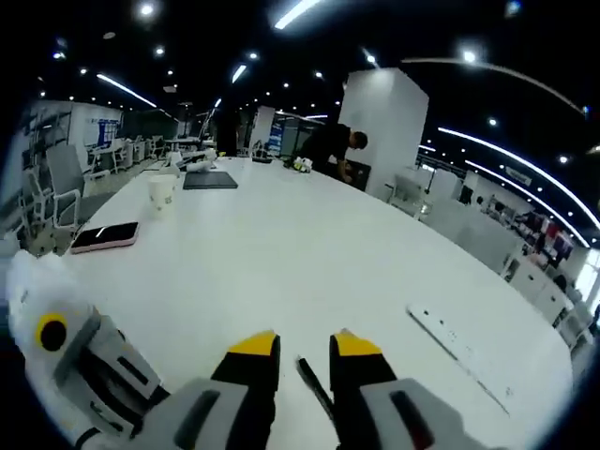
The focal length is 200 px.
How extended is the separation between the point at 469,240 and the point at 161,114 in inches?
264.24

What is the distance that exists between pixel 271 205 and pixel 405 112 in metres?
3.046

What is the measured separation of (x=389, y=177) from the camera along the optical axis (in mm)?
2653

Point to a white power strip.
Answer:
(458,348)

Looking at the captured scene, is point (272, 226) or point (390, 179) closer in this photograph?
point (272, 226)

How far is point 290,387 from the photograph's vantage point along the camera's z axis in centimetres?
14.5

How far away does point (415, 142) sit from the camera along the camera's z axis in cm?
257.2

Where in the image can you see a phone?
(105, 236)

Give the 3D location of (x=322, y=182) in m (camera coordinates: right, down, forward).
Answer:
(0.122, -0.327, 1.110)

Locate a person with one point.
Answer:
(327,151)

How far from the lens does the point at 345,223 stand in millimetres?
558

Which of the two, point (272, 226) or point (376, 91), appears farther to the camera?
point (376, 91)

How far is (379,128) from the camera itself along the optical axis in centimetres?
235.4

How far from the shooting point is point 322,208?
0.642 m

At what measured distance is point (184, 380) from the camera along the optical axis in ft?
0.393

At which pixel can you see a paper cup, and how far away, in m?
[162, 193], 0.338 m

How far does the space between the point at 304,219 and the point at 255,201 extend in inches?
6.65

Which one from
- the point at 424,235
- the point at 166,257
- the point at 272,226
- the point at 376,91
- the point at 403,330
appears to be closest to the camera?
the point at 403,330

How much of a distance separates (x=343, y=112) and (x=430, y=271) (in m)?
3.223

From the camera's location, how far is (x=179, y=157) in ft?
2.557

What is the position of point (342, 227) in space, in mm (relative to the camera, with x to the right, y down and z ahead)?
(110, -30, 525)
